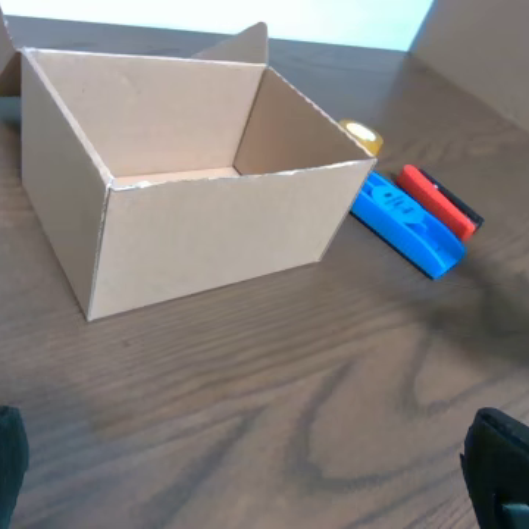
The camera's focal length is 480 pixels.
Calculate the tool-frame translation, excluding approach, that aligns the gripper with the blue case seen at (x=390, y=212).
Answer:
It's 5.3 inches right and 2.9 inches down.
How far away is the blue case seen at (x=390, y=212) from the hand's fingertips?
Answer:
Estimated at 14.5 inches.
